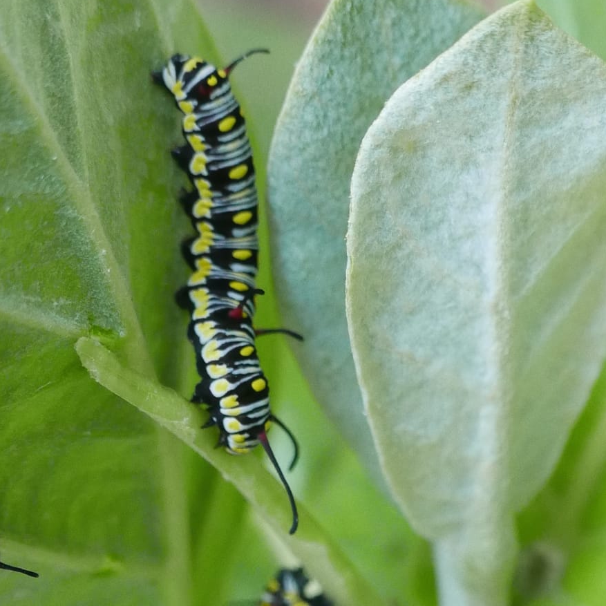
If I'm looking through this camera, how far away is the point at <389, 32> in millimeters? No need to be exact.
218

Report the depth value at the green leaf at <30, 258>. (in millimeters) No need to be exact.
212

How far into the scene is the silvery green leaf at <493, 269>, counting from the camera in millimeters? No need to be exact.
217

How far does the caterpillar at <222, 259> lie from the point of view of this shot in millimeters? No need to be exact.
228

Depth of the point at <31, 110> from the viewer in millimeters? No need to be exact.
205

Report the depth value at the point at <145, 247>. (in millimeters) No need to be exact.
227

